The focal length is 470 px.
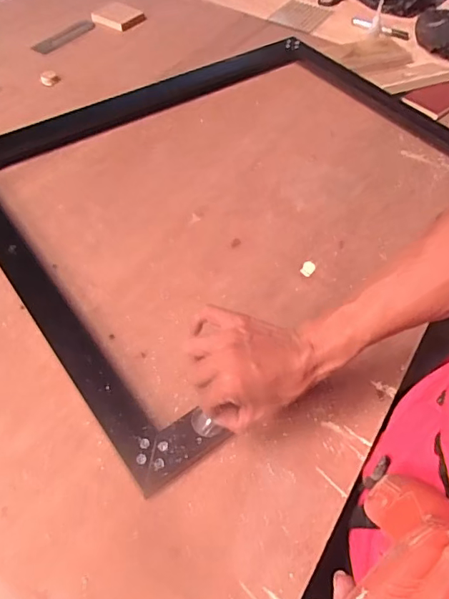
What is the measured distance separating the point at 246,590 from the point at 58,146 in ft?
2.361

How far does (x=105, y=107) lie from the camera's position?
0.857 m

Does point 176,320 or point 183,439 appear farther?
point 176,320

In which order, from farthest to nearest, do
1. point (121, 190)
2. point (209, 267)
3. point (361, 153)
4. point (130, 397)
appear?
point (361, 153) → point (121, 190) → point (209, 267) → point (130, 397)

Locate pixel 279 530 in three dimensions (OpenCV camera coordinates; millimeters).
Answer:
(55, 235, 478)

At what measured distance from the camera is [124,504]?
0.485 metres

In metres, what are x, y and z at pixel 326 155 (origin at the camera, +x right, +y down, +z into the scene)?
(0.186, -0.265, 0.866)

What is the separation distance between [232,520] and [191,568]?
60 millimetres

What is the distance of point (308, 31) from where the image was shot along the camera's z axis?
1122 millimetres

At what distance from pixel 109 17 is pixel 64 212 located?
2.181 feet

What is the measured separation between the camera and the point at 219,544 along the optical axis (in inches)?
18.55

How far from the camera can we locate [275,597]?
441 mm

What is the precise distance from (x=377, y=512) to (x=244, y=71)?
34.51 inches

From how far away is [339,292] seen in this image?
0.668 metres

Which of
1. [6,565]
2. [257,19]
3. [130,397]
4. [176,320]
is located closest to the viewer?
[6,565]

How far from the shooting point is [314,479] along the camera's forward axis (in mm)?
512

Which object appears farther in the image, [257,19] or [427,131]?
[257,19]

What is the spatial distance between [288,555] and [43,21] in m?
1.151

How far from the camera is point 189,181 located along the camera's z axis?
30.98 inches

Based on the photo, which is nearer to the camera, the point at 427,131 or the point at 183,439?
the point at 183,439

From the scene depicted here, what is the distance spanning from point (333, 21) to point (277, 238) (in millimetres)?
748

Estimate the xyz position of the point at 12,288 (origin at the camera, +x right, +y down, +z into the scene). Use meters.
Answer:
(-0.288, -0.015, 0.629)

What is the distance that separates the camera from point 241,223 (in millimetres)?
736
